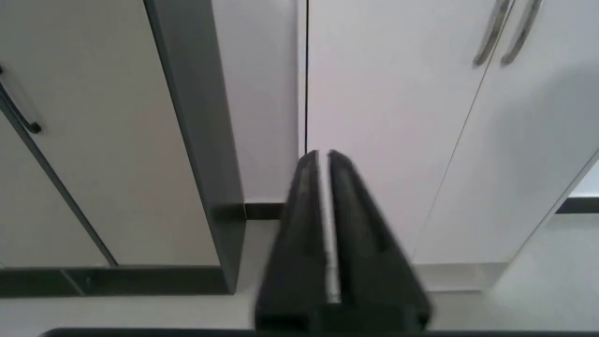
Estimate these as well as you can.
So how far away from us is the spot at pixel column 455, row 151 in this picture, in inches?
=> 18.5
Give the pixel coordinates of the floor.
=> column 524, row 290
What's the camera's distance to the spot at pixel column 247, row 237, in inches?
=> 35.2
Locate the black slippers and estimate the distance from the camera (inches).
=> Not found.
